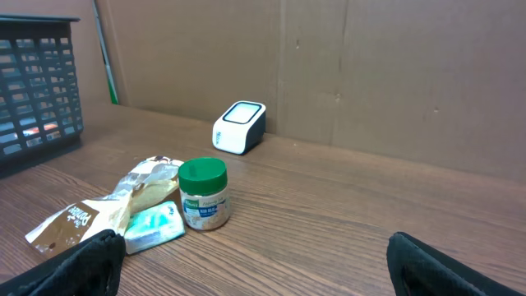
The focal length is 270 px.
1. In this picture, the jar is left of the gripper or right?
left
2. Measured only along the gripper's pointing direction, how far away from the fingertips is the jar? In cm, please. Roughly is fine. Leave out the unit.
22
